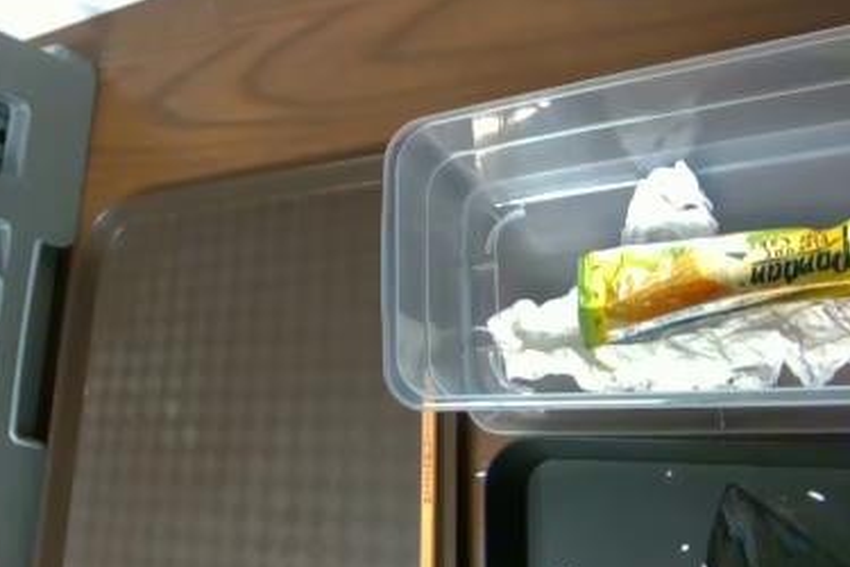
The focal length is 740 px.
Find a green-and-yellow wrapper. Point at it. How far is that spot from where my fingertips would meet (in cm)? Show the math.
Where the fingertips would meet: at (336, 543), depth: about 9.5 cm
Green-and-yellow wrapper: at (749, 273), depth: about 31.9 cm
Ahead = object depth - fingertip depth = 31.9 - 9.5 = 22.4 cm
Right of the fingertips: about 17.9 cm
Down from the fingertips: about -3.5 cm
Distance = sqrt(ahead^2 + right^2 + down^2) = sqrt(22.4^2 + 17.9^2 + (-3.5)^2) = 28.9 cm
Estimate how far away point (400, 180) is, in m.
0.336
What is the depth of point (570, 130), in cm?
34.9
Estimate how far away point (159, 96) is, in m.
0.571
